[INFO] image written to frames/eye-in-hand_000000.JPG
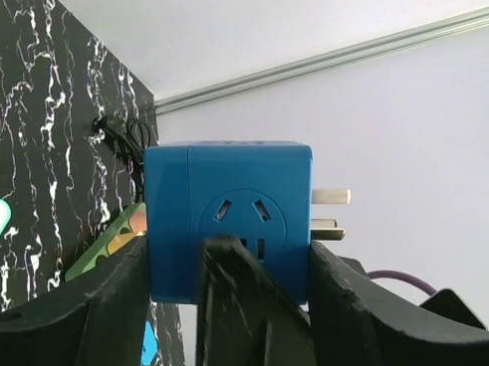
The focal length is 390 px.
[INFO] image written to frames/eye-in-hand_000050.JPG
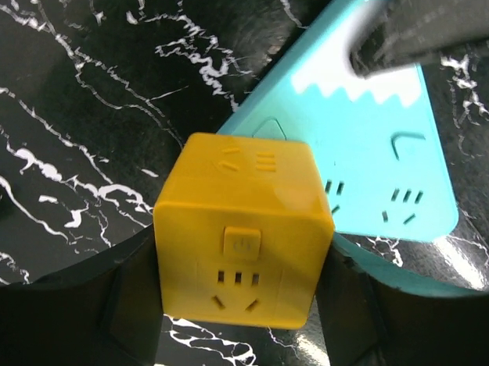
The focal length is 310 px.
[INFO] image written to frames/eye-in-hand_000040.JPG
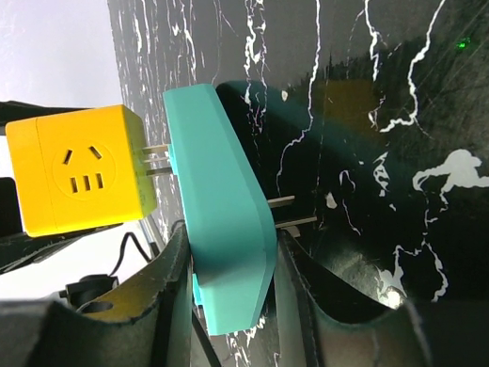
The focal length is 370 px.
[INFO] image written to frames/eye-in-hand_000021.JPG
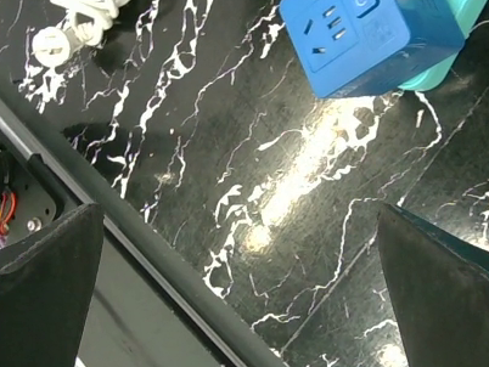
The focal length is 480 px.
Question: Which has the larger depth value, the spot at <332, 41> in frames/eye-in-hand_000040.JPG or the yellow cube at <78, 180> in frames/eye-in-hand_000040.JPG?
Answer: The yellow cube at <78, 180> in frames/eye-in-hand_000040.JPG

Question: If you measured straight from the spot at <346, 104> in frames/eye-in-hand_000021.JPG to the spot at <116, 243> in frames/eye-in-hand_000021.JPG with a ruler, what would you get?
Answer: 24.9 cm

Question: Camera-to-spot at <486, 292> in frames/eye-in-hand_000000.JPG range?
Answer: 76.5 cm

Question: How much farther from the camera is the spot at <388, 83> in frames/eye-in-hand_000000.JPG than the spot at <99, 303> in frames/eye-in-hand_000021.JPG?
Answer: 46.0 cm

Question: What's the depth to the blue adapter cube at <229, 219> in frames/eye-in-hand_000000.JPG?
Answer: 13.0 cm

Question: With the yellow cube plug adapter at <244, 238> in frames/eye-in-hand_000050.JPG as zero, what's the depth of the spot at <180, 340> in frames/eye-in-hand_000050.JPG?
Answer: 14.9 cm

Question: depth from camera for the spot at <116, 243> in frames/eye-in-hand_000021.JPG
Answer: 44.2 cm

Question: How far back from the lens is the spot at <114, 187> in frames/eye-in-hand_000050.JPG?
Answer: 19.3 cm

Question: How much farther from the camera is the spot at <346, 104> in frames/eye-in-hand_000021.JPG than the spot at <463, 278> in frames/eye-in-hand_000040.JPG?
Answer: 22.7 cm

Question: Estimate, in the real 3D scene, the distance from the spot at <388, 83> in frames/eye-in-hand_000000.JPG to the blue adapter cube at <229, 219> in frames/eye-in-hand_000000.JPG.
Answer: 88.5 cm

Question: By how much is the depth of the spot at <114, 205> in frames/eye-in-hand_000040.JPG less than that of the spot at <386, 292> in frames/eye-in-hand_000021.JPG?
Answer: 13.4 cm

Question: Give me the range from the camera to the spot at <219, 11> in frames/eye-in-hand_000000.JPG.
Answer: 75.6 cm

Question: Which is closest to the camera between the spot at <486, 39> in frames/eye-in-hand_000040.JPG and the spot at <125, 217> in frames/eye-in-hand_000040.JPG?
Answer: The spot at <486, 39> in frames/eye-in-hand_000040.JPG

